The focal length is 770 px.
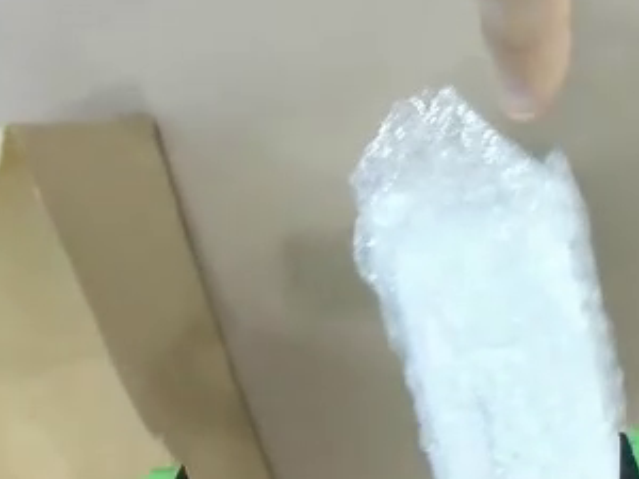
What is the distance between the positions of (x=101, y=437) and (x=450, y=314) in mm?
205

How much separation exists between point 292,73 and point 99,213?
0.09 m

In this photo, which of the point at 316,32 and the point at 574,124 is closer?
the point at 574,124

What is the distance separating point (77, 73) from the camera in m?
0.31

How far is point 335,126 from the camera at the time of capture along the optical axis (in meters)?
0.28

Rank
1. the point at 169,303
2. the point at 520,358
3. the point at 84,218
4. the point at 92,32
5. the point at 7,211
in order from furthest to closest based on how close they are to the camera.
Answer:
the point at 7,211 → the point at 92,32 → the point at 169,303 → the point at 84,218 → the point at 520,358

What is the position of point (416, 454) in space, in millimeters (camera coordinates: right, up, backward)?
(37, -85, -296)

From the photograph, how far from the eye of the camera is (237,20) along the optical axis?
28.7 cm

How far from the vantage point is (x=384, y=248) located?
0.20m

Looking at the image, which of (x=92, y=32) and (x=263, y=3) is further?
(x=92, y=32)

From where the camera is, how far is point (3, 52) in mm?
322

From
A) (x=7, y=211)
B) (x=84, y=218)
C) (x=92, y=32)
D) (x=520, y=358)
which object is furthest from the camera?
(x=7, y=211)

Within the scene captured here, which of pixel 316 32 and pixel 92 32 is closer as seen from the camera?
pixel 316 32

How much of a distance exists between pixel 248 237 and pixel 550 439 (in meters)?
0.15

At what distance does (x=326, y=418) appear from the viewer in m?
0.30

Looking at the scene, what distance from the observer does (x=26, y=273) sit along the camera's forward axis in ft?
1.10

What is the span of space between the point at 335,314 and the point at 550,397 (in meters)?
0.11

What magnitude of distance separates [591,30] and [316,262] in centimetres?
13.2

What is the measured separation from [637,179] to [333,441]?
156 millimetres

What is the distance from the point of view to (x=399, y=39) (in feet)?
0.89

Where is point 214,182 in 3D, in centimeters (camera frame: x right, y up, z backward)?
(-4.1, 2.2, -30.2)

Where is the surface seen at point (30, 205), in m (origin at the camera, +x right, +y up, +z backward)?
(-0.128, 0.015, -0.326)

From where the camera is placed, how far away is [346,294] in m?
0.29
